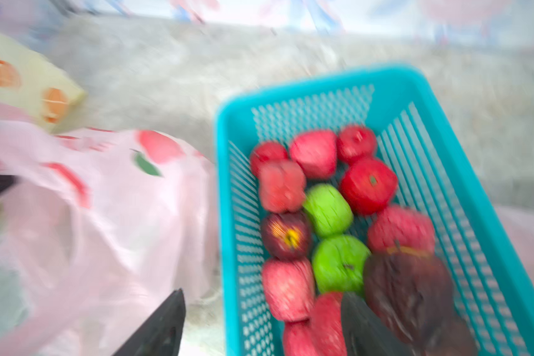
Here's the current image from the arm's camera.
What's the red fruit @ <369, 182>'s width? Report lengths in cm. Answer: About 6.5 centimetres.
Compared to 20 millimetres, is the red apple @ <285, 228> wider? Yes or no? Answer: Yes.
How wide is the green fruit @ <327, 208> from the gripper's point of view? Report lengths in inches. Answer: About 1.9 inches.
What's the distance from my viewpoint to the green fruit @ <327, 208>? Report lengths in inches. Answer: About 10.1 inches.
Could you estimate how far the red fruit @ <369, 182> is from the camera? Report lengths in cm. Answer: About 26.2 centimetres.
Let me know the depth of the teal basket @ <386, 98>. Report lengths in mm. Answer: About 285 millimetres.
